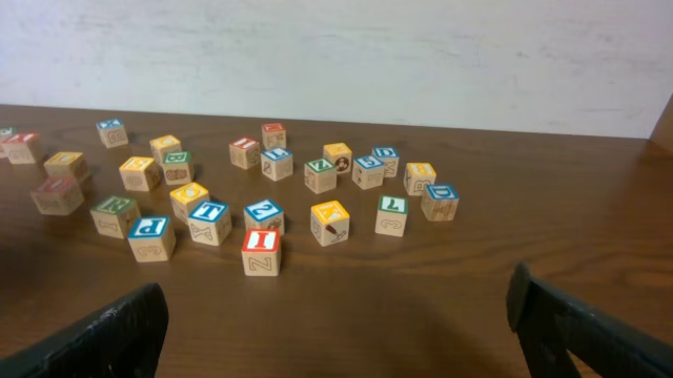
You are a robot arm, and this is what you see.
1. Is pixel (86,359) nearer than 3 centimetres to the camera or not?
No
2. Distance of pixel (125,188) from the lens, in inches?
16 inches.
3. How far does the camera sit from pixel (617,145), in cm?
Around 57 centimetres.
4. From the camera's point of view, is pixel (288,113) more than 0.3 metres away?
Yes
